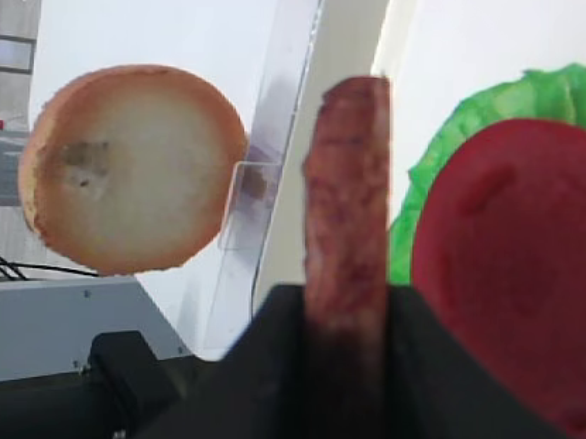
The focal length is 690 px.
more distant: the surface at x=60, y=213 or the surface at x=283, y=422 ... surface at x=60, y=213
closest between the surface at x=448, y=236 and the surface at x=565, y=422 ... surface at x=565, y=422
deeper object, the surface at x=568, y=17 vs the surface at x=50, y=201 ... surface at x=50, y=201
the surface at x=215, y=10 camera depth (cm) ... 38.0
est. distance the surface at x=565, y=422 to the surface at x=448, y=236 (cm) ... 5.5
